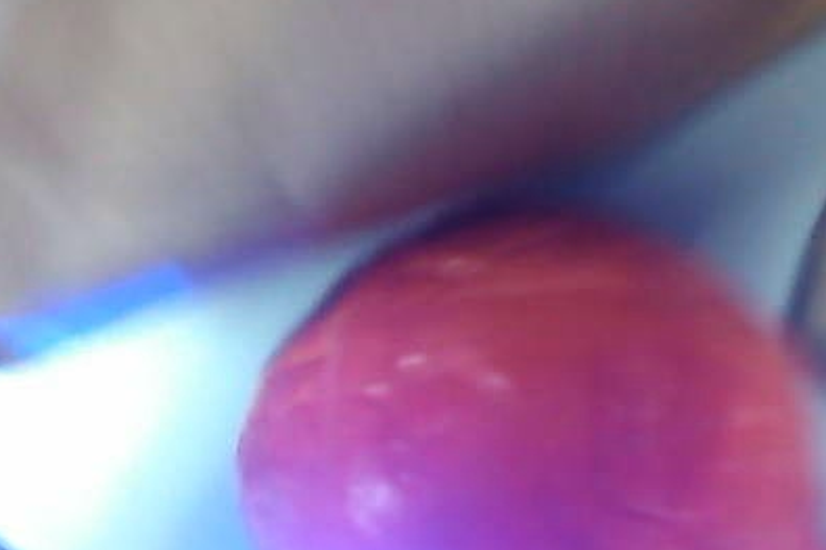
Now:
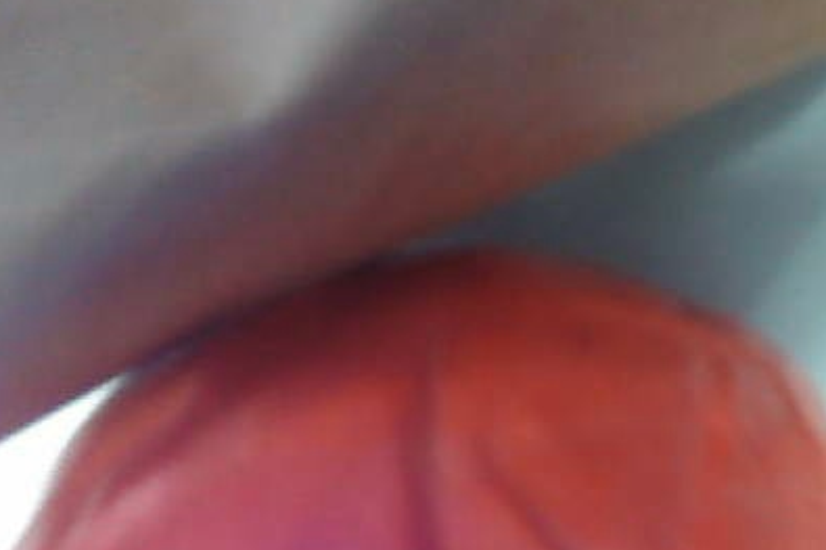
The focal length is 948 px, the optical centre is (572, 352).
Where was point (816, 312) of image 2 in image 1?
[697, 139]
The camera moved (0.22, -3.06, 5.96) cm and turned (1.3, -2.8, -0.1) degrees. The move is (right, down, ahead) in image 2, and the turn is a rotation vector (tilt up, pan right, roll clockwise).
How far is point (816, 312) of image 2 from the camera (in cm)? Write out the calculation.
Match in image 1: (697, 139)
Lens distortion: small
Corrected for the turn = (697, 139) rotated by (-1.3, 2.8, 0.1) degrees = (744, 160)
Parallax in y = 160 - 312 = -152 px
Pixels from centre = 160 - 352 = -192 px
Depth = (focal length · move down - pixels from centre · move ahead) / parallax = (948 · (-3.06) - (-192) · 5.96) / (-152) = (-2900.88 - (-1144.32)) / (-152) = -1756.56 / (-152) = 11.6 cm
